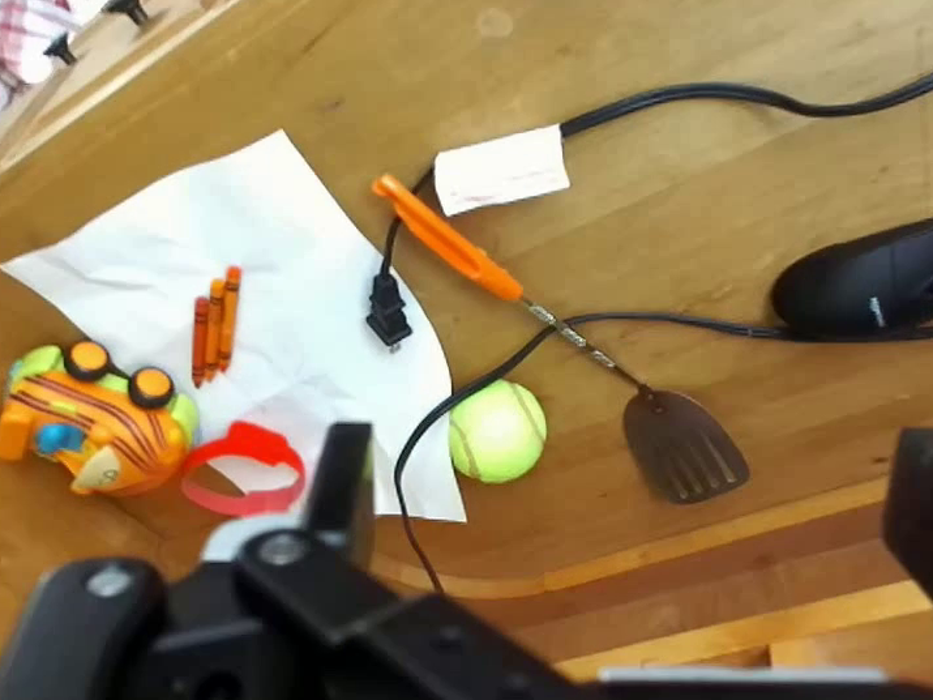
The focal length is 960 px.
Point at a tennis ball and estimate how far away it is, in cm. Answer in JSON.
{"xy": [499, 431], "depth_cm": 56.7}
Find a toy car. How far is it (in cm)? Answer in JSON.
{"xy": [99, 422], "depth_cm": 60.5}
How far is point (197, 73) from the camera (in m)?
0.478
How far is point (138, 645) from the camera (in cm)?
10.1
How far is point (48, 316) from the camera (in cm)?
60.0
